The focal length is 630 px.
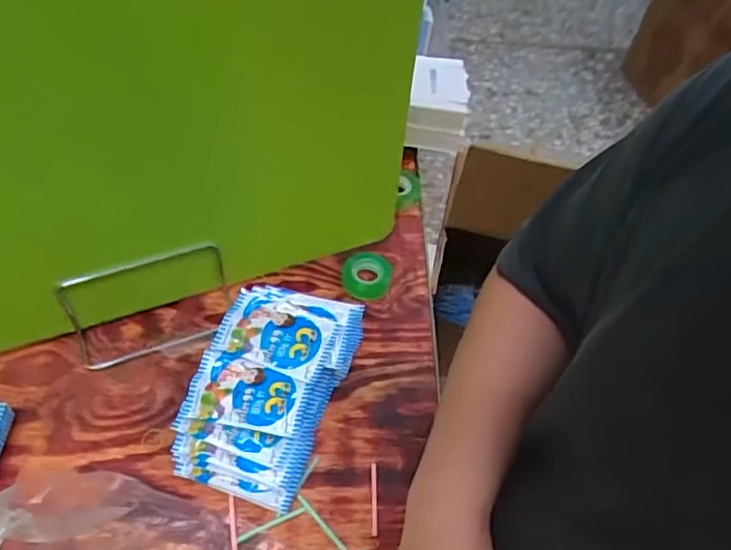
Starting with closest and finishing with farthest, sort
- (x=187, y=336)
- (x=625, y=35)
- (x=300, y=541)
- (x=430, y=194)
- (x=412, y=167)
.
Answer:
(x=300, y=541)
(x=187, y=336)
(x=412, y=167)
(x=430, y=194)
(x=625, y=35)

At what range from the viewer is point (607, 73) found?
2011 mm

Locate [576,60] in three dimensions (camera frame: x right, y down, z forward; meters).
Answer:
(0.693, -0.703, 2.058)

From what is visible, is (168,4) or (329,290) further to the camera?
(329,290)

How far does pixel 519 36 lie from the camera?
2.086 m

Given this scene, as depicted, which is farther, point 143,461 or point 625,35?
point 625,35

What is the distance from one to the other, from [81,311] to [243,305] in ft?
0.506

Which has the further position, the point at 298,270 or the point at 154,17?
the point at 298,270

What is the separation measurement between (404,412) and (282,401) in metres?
0.120

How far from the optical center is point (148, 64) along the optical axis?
43.0cm

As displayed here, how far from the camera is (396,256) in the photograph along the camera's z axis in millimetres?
695

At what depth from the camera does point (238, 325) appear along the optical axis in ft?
1.847

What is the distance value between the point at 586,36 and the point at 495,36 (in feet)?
1.069

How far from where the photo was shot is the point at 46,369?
585mm

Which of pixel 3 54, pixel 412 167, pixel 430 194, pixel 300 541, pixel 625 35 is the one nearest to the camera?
pixel 3 54

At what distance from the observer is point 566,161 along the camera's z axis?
1.790 m

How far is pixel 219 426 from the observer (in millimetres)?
526

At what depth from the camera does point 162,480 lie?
1.743ft

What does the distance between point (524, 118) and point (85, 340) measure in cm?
152.9

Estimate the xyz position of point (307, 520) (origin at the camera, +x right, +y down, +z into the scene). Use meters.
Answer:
(-0.048, 0.203, 0.518)

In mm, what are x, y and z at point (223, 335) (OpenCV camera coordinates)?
(-127, 54, 564)

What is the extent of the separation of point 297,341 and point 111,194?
218mm

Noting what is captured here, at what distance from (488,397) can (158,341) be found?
340 mm
